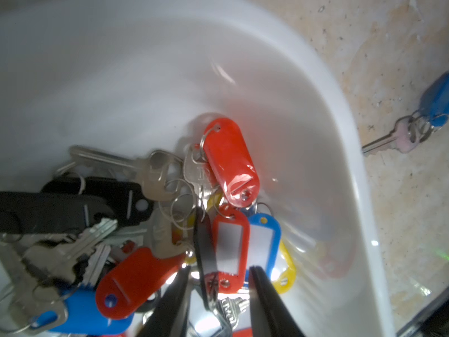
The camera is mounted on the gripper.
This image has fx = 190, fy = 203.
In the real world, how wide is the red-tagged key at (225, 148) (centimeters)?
2.1 cm.
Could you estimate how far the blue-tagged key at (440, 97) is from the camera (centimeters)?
14.4 cm.
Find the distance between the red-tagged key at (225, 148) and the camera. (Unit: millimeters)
97 mm.
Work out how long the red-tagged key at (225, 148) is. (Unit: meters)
0.047 m.
